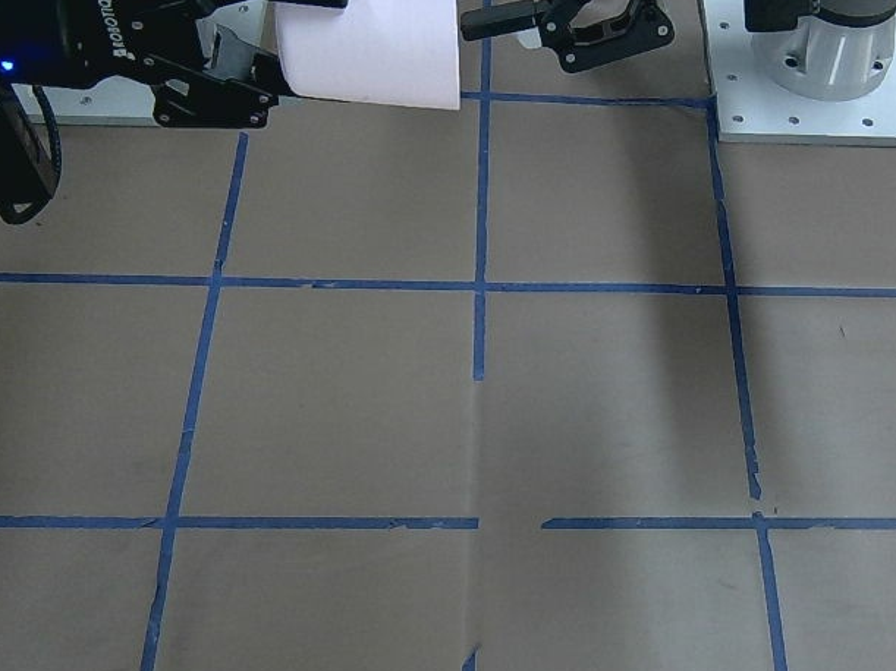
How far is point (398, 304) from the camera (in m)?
0.953
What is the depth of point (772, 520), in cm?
86.7
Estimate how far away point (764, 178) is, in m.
1.051
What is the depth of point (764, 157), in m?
1.069
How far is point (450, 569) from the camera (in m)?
0.831
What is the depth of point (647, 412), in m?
0.907
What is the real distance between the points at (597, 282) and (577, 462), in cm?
19.1
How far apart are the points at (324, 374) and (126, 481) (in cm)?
18.7
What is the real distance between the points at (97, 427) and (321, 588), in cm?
24.7
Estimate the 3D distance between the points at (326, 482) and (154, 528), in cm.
14.1
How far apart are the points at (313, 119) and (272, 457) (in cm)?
38.7
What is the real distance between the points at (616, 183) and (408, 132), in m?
0.222
